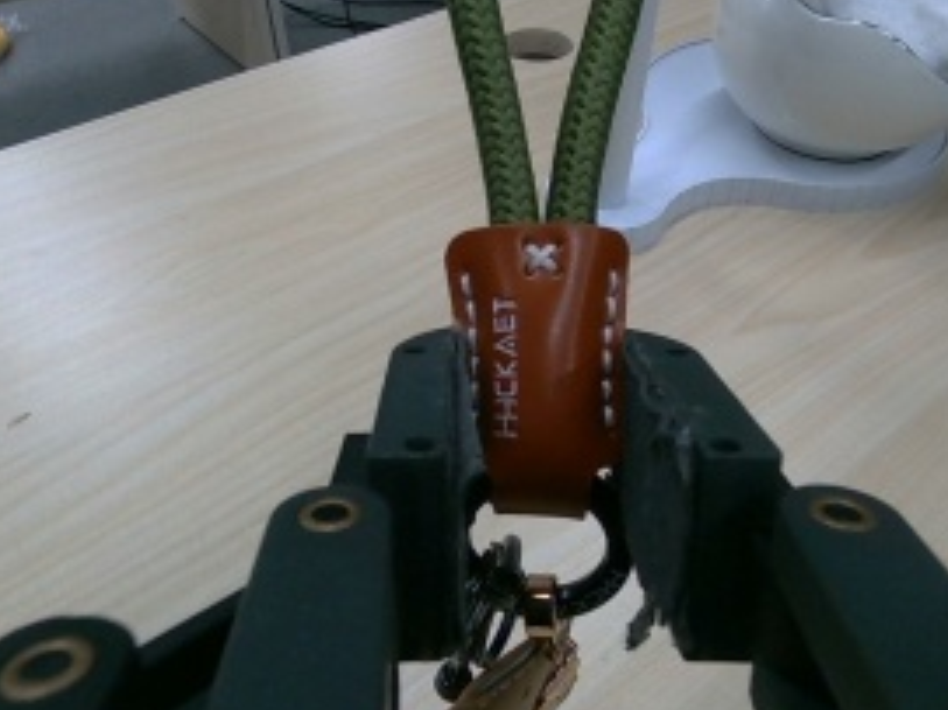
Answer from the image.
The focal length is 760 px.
| the orange tag measured length (centimetres) | 3.6 |
| the orange tag measured width (centimetres) | 1.9 |
